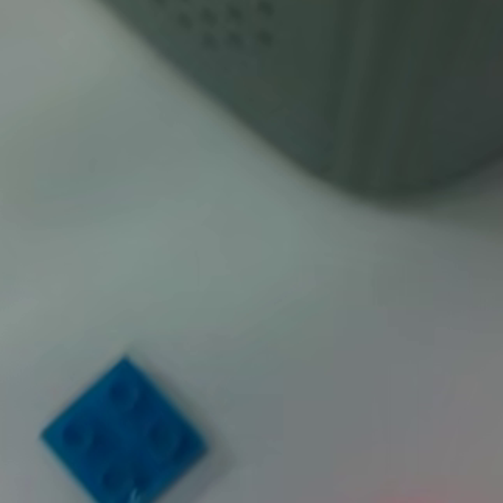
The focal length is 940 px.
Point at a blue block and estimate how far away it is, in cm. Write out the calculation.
Pixel: (122, 438)
Endpoints: (81, 397), (166, 488)
Apparent span = √((166 − 81)² + (488 − 397)²) = 125 px
True span ≈ 3.3 cm
Depth = focal length × true span ÷ apparent span = 940 × 3.3 ÷ 125 = 24.8 cm
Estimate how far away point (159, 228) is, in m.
0.283
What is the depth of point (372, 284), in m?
0.267
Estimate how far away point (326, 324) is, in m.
0.264
